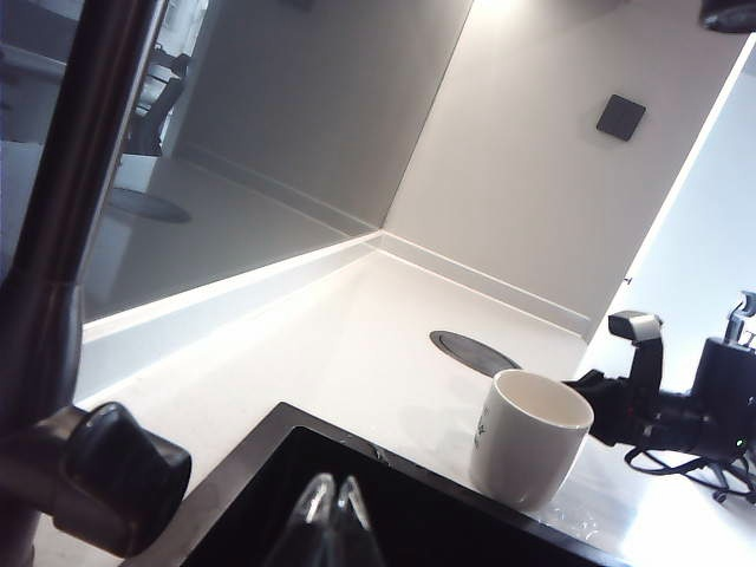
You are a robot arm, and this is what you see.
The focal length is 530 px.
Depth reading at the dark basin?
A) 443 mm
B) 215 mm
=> A)
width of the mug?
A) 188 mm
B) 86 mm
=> B)
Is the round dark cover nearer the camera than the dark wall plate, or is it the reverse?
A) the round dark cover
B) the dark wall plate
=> A)
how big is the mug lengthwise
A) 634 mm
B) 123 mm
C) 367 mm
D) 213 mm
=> B)
